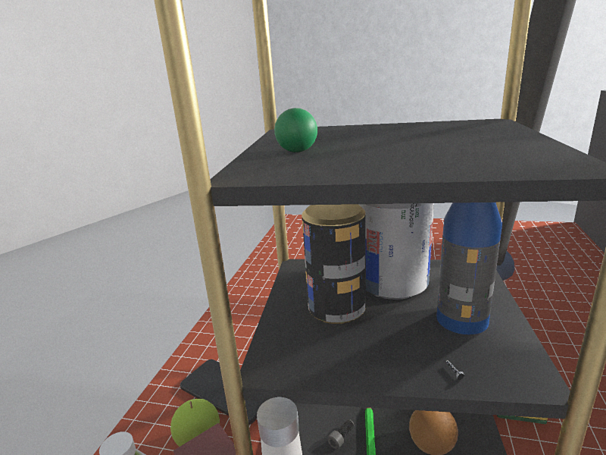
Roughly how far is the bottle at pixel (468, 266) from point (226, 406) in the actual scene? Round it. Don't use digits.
forty-one centimetres
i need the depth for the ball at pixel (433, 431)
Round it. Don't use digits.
forty-seven centimetres
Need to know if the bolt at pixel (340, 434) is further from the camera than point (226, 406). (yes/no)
no
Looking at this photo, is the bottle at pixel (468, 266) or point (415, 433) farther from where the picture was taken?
point (415, 433)
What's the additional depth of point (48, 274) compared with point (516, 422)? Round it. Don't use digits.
one hundred eighty-nine centimetres
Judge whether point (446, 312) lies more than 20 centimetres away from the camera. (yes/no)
yes
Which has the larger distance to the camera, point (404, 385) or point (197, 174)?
point (404, 385)
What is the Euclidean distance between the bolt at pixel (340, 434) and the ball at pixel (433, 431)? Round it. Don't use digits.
eleven centimetres
